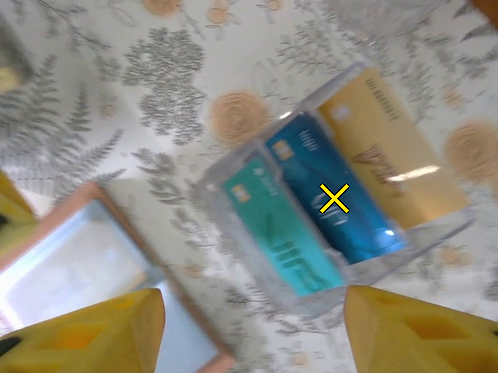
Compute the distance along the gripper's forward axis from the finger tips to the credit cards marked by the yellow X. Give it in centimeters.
8.0 cm
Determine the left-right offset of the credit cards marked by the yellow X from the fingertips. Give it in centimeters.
right by 4.6 cm
